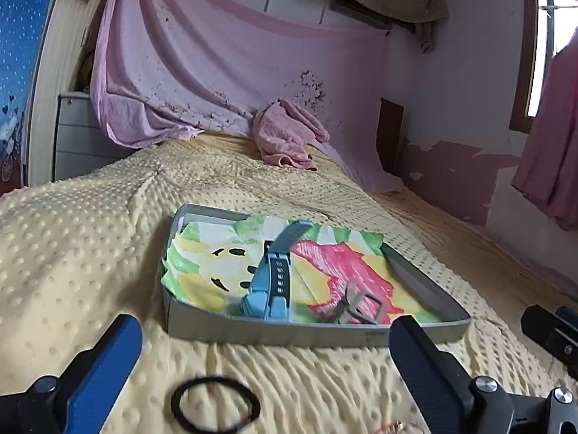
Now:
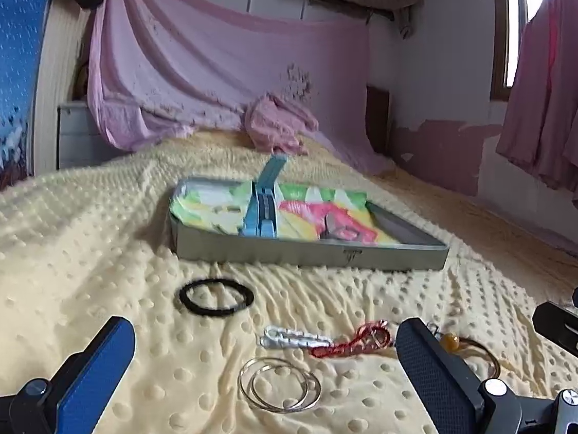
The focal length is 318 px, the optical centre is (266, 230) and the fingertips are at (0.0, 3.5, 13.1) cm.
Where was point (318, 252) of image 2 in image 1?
[334, 334]
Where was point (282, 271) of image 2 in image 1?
[292, 361]
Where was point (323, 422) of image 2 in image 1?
out of view
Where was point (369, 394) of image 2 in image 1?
out of view
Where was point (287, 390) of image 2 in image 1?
out of view
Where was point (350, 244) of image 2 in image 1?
[371, 325]
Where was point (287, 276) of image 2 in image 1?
[299, 368]
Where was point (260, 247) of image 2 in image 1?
[269, 331]
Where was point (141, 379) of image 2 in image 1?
out of view
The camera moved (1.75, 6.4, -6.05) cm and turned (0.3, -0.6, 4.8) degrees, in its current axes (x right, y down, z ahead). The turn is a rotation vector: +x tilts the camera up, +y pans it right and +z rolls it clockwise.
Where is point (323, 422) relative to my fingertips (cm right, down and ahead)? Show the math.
Same point in image 1: out of view, so can't triangulate
Depth by eye ≈ 15.1 cm
Right of the camera ≈ 3.2 cm
Down from the camera ≈ 10.7 cm
From the fingertips = (right, down, depth) - fingertips = (3.2, 10.7, 15.1) - (0.0, 3.5, 13.1) = (3.2, 7.2, 2.0) cm
Between the fingers? no
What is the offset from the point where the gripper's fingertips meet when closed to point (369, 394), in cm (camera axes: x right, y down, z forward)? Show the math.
Same point in image 1: out of view, so can't triangulate
Depth by eye ≈ 17.4 cm
Right of the camera ≈ 6.6 cm
Down from the camera ≈ 10.3 cm
From the fingertips = (right, down, depth) - fingertips = (6.6, 10.3, 17.4) - (0.0, 3.5, 13.1) = (6.6, 6.8, 4.3) cm
Between the fingers? no
